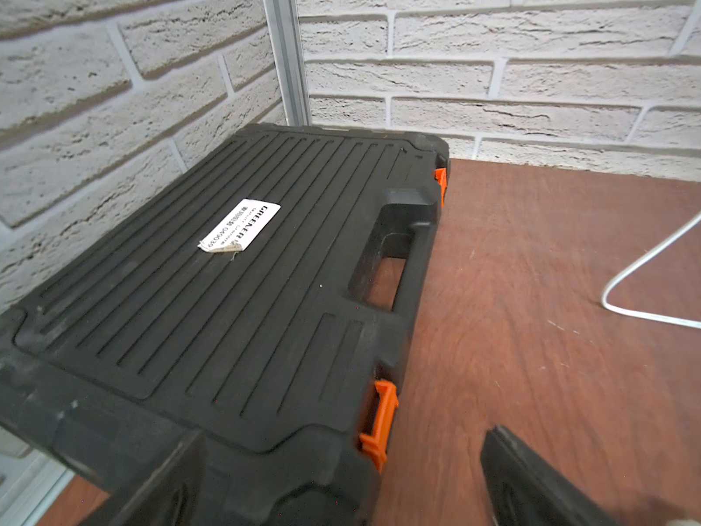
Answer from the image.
The spot at pixel column 391, row 229 farther than the black toolbox at column 228, row 292 by? Answer in cm. A rough figure will do. 7 centimetres
Based on this photo, what's the distance between the spot at pixel column 406, row 203 and the black toolbox at column 228, row 292? Answer in cm. A rough figure will do. 16 centimetres
how far apart the spot at pixel column 391, row 229 and the spot at pixel column 329, row 416
Answer in cm. A rough figure will do. 17 centimetres
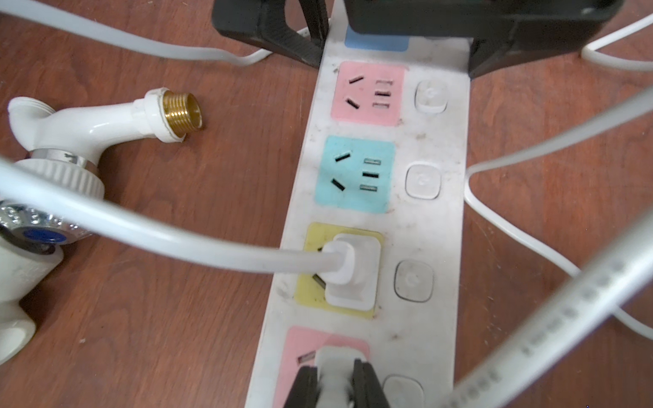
The spot at pixel column 119, row 173 farther than the white plug at column 335, row 359 by? Answer in cm. A rough figure will do. 8 centimetres
Based on this photo, what's the distance between the spot at pixel column 363, row 363 and the white plug at column 335, row 359? Answer in cm. A rough figure will do. 1 centimetre
how far apart the spot at pixel column 523, row 281 and the spot at pixel column 221, row 207
Answer in cm. A rough figure will do. 17 centimetres
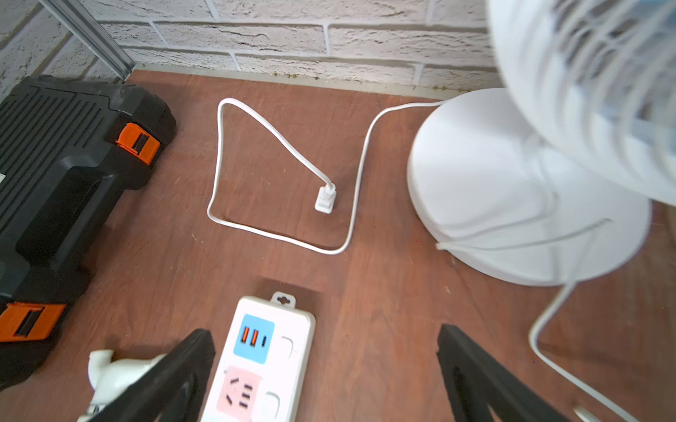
The white plug at column 325, row 198 farther than the spot at pixel column 498, row 381 by? Answer in cm. A rough figure will do. 20 centimetres
Based on this photo, what's the distance between the spot at pixel column 198, row 359 and the white plug at column 325, row 198? Answer in cm. A rough figure will do. 19 centimetres
how far apart the spot at pixel column 411, row 387 and the spot at pixel column 93, row 113
Answer in cm. A rough figure will do. 49 centimetres
